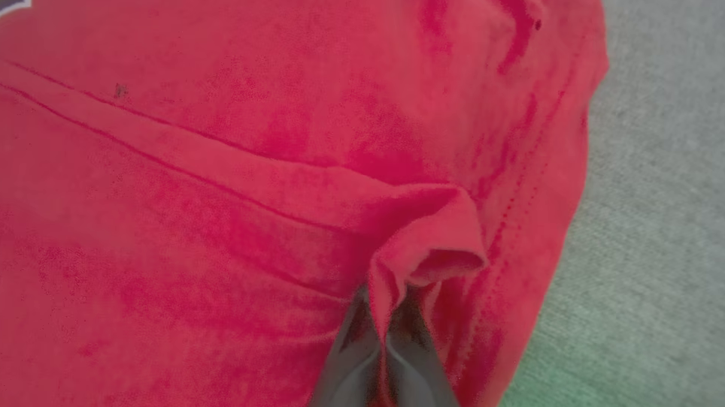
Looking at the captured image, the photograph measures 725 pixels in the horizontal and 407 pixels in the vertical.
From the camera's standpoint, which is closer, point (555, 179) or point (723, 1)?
point (555, 179)

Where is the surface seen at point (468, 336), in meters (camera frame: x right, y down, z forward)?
(0.028, 0.036, 0.096)

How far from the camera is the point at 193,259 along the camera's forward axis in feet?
0.35

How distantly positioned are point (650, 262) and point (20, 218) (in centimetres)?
19.1

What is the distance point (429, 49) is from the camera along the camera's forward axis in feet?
0.41

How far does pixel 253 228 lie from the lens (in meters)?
0.11

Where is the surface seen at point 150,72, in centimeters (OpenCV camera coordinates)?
(-7.2, -4.5, 13.1)

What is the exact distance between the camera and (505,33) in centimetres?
12.8

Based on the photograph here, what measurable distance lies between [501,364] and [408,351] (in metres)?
0.04

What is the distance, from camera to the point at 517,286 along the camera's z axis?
0.10m

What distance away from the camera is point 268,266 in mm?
105

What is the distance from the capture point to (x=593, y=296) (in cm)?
10.2

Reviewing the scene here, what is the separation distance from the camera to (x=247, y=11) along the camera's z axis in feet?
0.46

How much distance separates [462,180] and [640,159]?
60mm

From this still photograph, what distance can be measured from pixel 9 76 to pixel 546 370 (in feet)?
0.66

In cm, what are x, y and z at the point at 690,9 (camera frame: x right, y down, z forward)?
(12.9, -7.7, 14.2)

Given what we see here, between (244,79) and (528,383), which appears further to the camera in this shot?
(244,79)

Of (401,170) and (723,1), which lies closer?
(401,170)

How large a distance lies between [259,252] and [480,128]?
76 mm

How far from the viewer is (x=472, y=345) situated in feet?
0.31

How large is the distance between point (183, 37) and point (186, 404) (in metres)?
0.12
